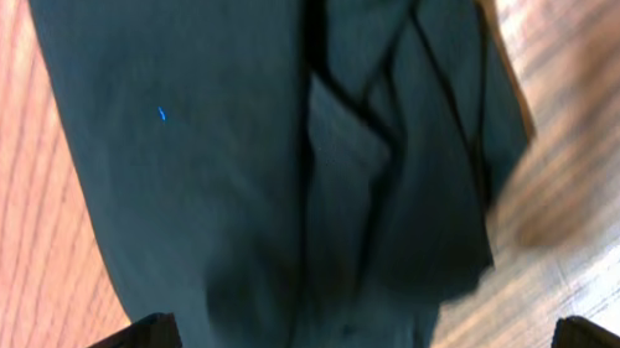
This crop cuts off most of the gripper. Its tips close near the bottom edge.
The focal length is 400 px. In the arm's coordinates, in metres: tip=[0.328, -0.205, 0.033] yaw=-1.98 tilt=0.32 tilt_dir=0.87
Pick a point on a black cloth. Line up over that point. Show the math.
Black cloth: at (289, 105)
Where the gripper would land: (400, 261)
Gap right in the image ≈ -0.037 m
Gap up in the image ≈ 0.047 m
Image right, in the arm's axes = (cos(yaw), sin(yaw)) = (cos(-1.98), sin(-1.98)) = (-0.398, -0.917)
Image up, in the arm's axes = (-sin(yaw), cos(yaw)) = (0.917, -0.398)
Move = gap right × image right + gap up × image up = -0.037 × (-0.398, -0.917) + 0.047 × (0.917, -0.398) = (0.058, 0.015) m
New position = tip + move = (0.328, -0.205) + (0.058, 0.015) = (0.386, -0.190) m
Length of the move = √(0.058² + 0.015²) = 0.060 m
Lined up before moving (within 0.02 m)? 0.060 ≥ 0.02, so no
